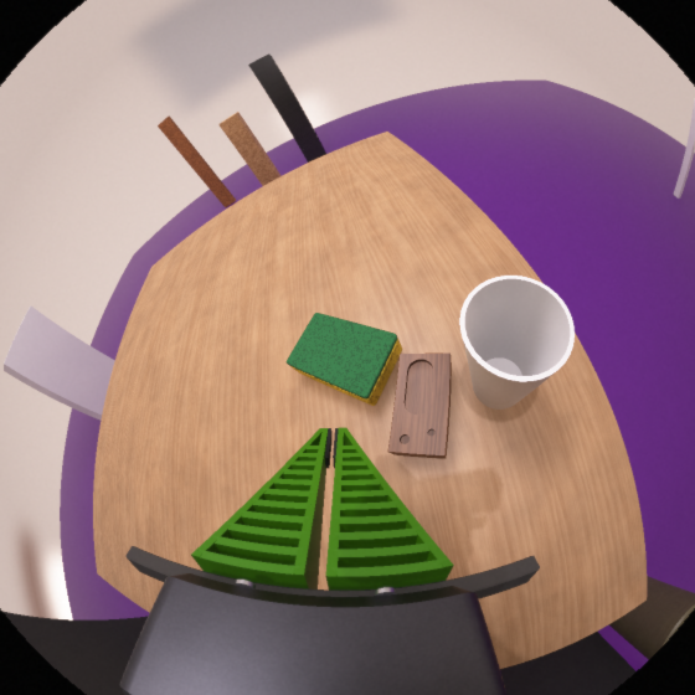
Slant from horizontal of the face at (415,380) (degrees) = 1
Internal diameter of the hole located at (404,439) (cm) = 0.8
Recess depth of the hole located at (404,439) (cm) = 0.5
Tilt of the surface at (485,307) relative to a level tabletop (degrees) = 84
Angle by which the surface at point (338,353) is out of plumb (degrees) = 90
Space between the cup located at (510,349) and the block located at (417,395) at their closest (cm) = 1.8
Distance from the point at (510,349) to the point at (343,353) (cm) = 16.3
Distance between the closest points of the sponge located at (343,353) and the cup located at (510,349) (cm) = 7.5
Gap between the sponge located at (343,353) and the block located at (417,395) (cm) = 0.9
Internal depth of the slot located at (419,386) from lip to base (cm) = 0.5
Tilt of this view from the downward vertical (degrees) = 36
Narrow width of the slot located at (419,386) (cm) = 2.4
